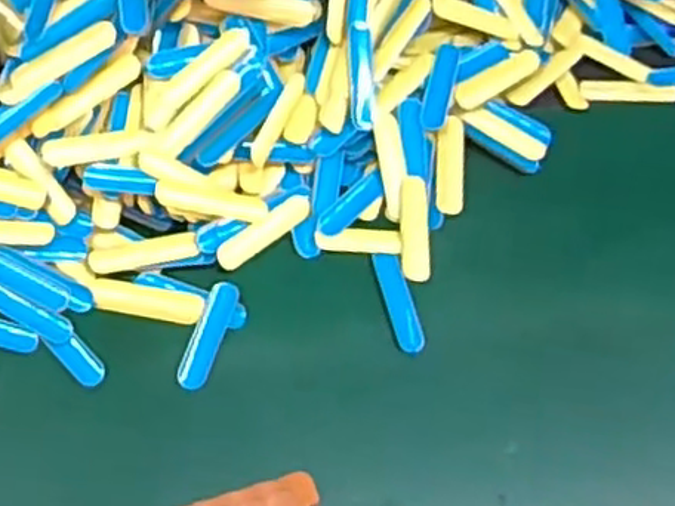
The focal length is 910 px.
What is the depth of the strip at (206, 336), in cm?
47.9
